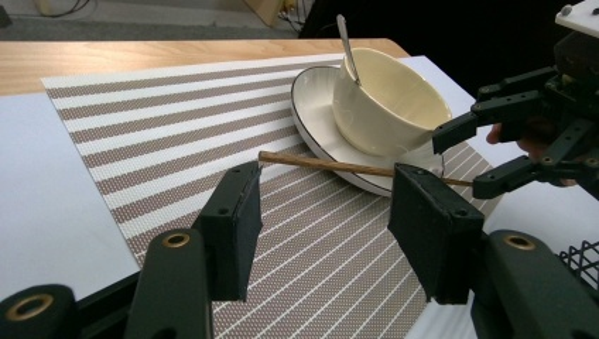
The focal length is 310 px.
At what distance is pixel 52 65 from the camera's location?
26.0 centimetres

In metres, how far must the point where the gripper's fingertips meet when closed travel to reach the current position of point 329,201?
0.154

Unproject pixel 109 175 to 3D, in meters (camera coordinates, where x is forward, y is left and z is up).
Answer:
(0.199, 0.124, -0.004)

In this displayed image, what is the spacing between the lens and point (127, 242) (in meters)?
0.178

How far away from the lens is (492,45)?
1.143m

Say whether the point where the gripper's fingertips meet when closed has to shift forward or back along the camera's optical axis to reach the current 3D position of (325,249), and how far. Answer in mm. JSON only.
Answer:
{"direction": "forward", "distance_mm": 119}

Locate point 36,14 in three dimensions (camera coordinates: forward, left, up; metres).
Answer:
(1.172, 1.011, 0.595)

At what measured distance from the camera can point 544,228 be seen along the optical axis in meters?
0.385

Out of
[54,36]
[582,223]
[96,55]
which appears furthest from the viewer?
[54,36]

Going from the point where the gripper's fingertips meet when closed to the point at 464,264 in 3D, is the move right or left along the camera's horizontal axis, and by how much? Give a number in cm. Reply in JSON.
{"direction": "right", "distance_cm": 3.0}

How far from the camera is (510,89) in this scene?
257 millimetres

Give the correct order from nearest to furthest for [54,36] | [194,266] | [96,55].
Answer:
[194,266], [96,55], [54,36]

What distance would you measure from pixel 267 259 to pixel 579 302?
176mm

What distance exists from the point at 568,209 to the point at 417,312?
14.96 inches

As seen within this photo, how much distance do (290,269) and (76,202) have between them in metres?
0.138

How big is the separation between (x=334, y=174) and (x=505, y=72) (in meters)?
1.185

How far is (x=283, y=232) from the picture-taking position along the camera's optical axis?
0.227m

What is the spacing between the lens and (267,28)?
1.898 metres

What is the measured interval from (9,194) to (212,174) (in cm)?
11.5

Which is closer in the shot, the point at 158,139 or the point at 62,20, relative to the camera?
the point at 158,139

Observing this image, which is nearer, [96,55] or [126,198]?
[126,198]

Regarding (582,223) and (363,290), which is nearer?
(363,290)

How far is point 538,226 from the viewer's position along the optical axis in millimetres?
383

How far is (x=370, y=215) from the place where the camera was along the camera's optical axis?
0.275m

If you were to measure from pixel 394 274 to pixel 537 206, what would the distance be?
301 millimetres

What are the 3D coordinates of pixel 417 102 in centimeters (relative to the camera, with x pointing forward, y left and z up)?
(33.5, -13.0, 7.4)

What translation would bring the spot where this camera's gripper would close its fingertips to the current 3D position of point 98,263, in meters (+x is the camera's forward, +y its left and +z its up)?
(0.052, 0.119, -0.044)
